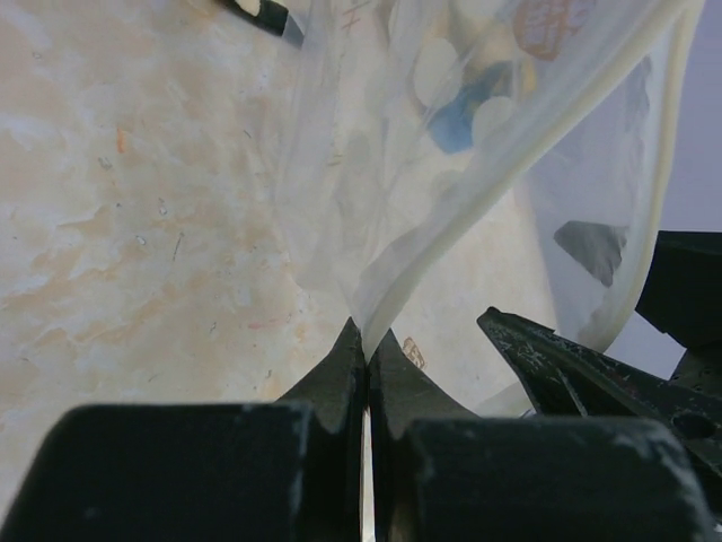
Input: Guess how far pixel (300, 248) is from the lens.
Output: 344 millimetres.
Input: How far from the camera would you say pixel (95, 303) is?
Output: 236 millimetres.
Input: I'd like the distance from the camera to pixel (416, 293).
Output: 448 millimetres.
